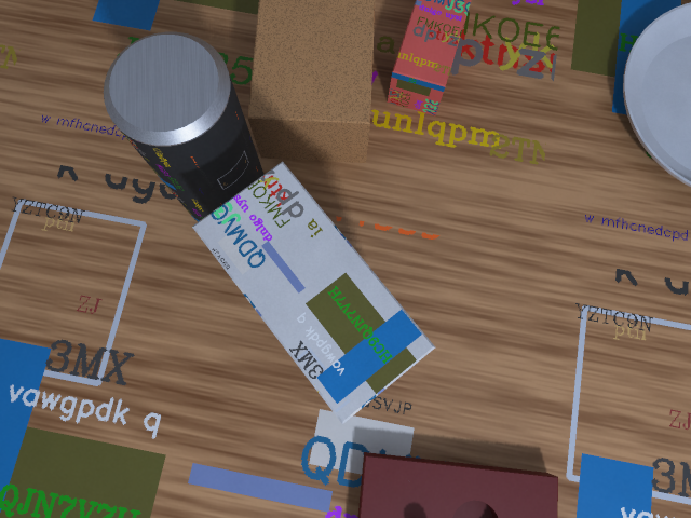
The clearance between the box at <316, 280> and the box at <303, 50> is 0.056 m.
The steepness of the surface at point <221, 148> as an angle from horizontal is 90°.
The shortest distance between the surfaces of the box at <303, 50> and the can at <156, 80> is 0.006 m.
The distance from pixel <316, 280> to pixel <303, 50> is 0.167 m.
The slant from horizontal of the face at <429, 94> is 90°.
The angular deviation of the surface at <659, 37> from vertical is 64°.
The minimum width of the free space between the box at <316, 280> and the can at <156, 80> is 0.030 m.
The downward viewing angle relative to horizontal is 77°.
